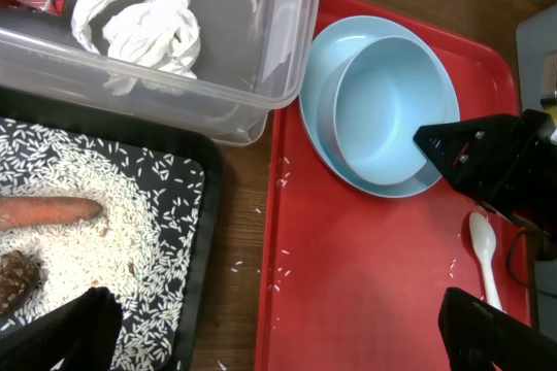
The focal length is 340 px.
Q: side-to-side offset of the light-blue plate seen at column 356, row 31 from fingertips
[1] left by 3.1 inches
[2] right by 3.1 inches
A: 2
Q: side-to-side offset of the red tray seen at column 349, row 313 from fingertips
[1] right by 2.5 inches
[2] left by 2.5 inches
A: 1
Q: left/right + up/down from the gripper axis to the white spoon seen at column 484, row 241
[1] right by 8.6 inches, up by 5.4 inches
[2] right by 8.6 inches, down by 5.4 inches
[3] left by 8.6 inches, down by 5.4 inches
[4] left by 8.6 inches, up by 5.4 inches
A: 2
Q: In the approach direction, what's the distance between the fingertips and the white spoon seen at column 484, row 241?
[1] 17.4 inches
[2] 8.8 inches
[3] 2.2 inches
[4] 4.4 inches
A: 2
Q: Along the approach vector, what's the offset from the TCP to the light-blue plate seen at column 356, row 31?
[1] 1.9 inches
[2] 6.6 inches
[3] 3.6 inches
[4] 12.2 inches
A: 4
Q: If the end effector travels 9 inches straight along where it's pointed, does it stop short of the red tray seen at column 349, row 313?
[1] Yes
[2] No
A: 2
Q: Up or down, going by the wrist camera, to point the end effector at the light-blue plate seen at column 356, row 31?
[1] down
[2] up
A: 2
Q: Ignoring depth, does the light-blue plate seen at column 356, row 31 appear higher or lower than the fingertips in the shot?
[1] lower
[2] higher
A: 2
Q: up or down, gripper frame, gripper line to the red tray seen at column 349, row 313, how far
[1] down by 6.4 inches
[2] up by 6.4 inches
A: 1
